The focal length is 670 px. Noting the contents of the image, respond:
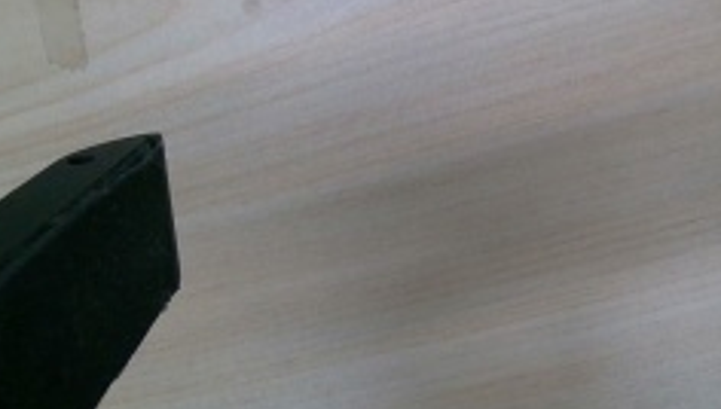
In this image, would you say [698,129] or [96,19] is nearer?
[698,129]

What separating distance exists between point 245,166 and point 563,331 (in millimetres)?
79

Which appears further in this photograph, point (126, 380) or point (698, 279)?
point (126, 380)

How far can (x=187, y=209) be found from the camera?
15.5 centimetres

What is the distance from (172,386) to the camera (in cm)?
15.5

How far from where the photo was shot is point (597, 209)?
140 mm

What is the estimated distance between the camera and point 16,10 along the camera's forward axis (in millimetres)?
162

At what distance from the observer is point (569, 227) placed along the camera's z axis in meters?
0.141

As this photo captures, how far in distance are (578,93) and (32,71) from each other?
12.5 centimetres

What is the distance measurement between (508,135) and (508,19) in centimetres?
2.6

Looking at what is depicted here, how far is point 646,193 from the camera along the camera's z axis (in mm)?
138

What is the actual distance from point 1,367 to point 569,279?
108 millimetres

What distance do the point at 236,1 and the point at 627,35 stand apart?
0.089 metres

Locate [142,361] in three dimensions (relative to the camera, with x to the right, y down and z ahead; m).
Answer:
(-0.047, 0.034, 0.156)

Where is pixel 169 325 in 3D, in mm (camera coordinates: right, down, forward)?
(-41, 26, 156)

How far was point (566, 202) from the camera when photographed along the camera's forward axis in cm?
14.1

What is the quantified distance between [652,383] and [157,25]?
13.6 centimetres

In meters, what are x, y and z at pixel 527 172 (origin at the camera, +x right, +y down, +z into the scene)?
(0.037, -0.007, 0.142)

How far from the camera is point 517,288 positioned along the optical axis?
0.468ft

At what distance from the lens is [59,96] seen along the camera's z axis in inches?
6.31
